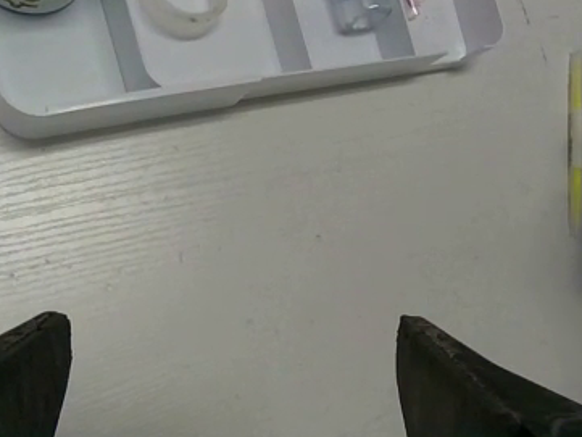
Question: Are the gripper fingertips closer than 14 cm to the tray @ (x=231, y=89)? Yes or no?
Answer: no

